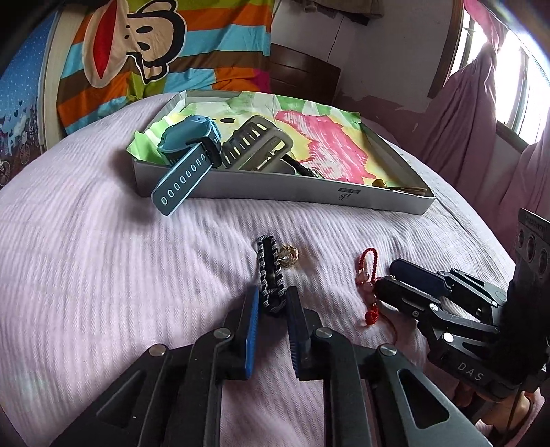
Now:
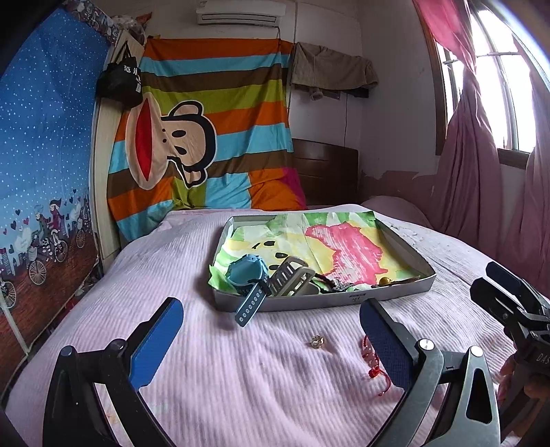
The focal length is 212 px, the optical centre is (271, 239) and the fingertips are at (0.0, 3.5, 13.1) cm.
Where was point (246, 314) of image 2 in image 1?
[175, 192]
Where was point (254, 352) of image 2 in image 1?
[185, 268]
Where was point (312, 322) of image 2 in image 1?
[282, 219]
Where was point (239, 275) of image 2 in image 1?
[176, 140]
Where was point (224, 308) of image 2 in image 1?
[147, 191]
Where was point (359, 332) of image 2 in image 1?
[351, 246]
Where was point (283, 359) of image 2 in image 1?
[232, 285]
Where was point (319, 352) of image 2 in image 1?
[289, 276]
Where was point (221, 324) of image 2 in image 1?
[137, 214]
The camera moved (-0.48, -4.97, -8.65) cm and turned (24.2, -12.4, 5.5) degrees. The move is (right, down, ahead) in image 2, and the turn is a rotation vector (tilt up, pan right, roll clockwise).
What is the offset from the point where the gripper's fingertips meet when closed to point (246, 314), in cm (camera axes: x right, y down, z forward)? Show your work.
In image 1: (175, 192)
Lens distortion: too large to triangulate
Depth ~ 20.7 cm
Right of the camera ~ -2.6 cm
Down from the camera ~ 7.6 cm
Offset = (right, down, depth) - fingertips = (-2.6, 7.6, 20.7) - (0.0, 3.5, 13.1) = (-2.6, 4.1, 7.6) cm
Is that point where the fingertips would close? no
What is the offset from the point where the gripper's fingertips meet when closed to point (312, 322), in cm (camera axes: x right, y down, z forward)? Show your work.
In image 1: (282, 219)
Lens distortion: too large to triangulate
Depth ~ 23.2 cm
Right of the camera ~ 4.8 cm
Down from the camera ~ 9.6 cm
Offset = (right, down, depth) - fingertips = (4.8, 9.6, 23.2) - (0.0, 3.5, 13.1) = (4.8, 6.1, 10.1) cm
Is that point where the fingertips would close? no
